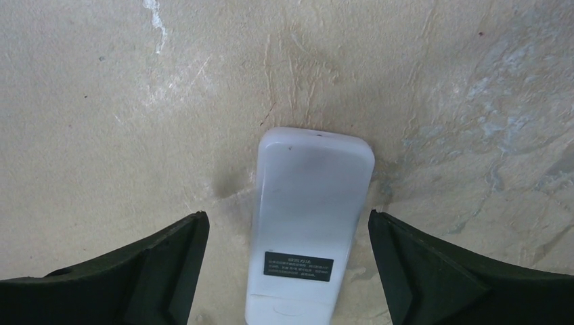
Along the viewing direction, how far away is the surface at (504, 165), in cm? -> 14.7cm
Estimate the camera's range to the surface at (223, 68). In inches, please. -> 5.3in
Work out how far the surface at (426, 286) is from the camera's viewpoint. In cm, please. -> 8.8cm
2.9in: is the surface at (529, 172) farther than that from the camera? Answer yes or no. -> yes
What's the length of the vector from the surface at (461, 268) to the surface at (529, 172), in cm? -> 10.8cm
